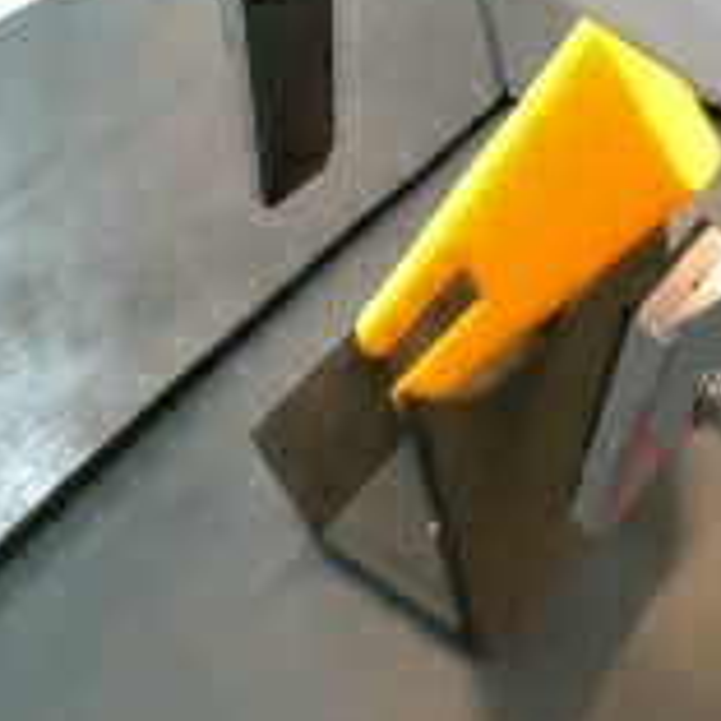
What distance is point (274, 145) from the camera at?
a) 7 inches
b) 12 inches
a

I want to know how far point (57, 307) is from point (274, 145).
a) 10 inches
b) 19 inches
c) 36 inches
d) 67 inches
a

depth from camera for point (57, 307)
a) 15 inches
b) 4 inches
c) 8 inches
a

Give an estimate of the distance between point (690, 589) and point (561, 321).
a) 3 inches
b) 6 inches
a

